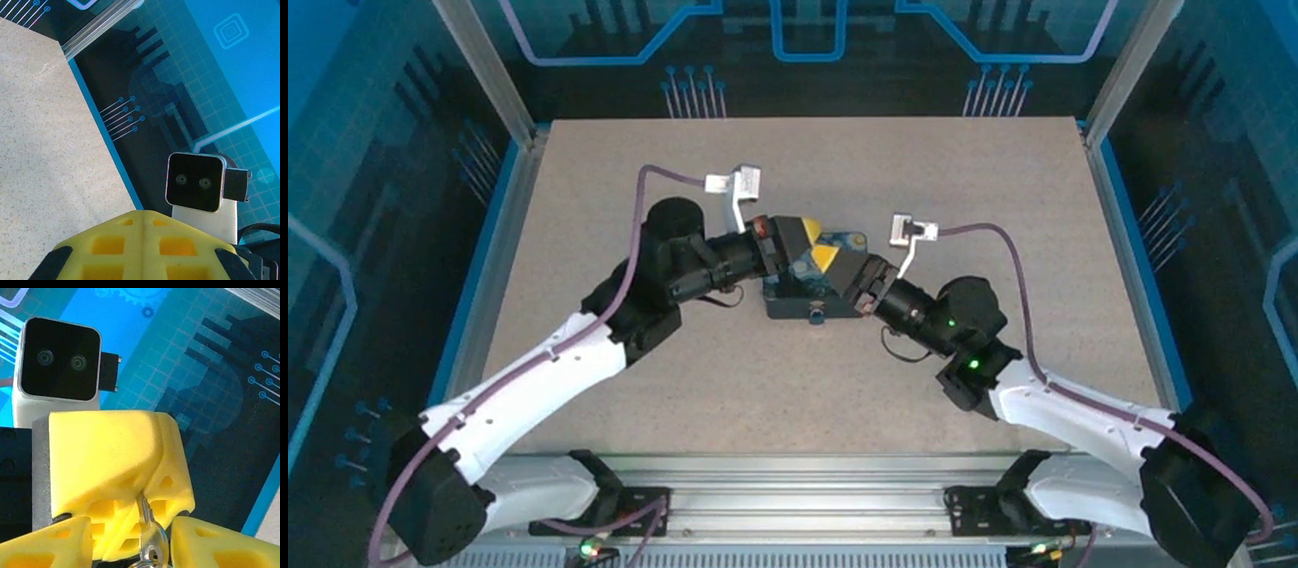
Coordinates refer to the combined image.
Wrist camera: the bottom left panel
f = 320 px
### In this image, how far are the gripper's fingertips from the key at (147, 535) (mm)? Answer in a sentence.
The distance from the fingertips to the key at (147, 535) is 7 mm.

